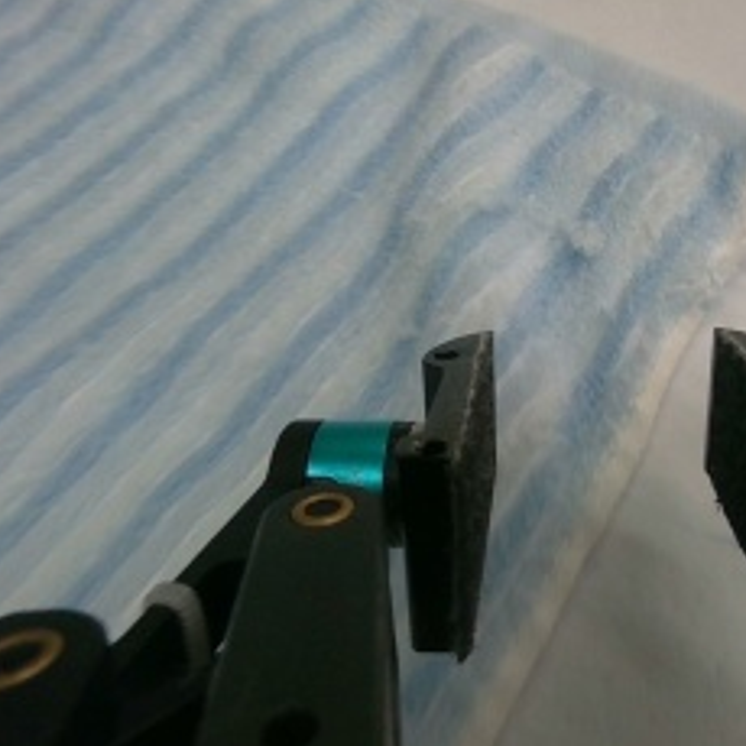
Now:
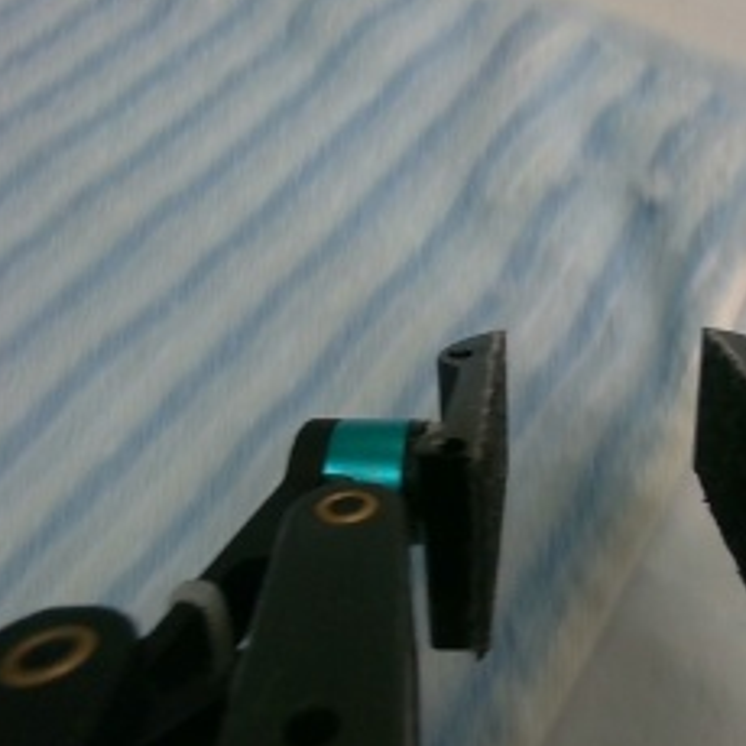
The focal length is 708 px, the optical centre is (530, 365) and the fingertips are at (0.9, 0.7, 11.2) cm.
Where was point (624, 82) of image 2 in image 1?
[567, 104]
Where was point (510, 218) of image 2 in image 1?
[435, 243]
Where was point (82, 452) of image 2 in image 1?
[44, 451]
